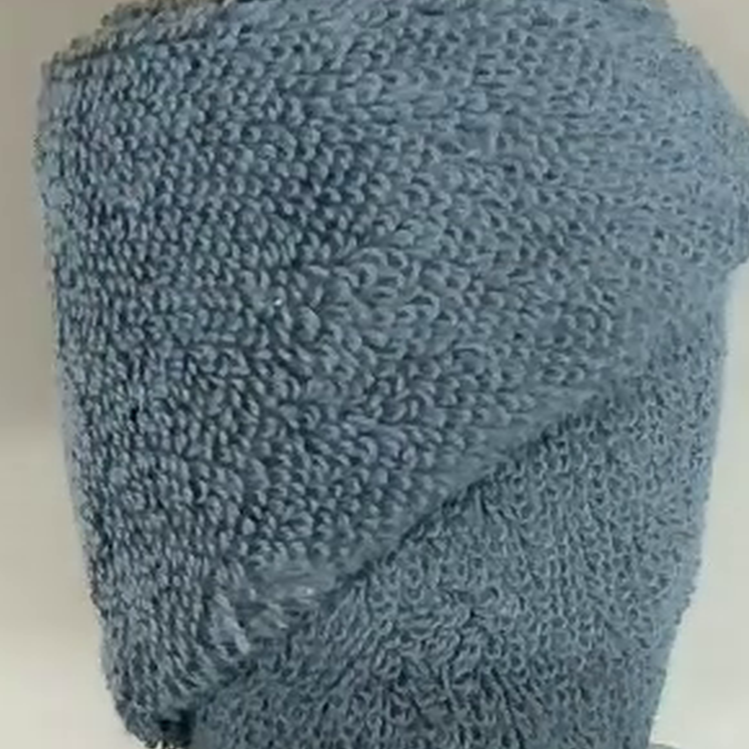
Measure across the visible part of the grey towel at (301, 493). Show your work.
Real size ≈ 6.4 cm
Edges: (81, 517), (710, 450)
Size in the image = √((710 - 81)² + (517 - 450)²) = 633 px
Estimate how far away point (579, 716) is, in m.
0.091
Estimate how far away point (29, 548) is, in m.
0.182
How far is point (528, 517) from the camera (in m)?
0.086
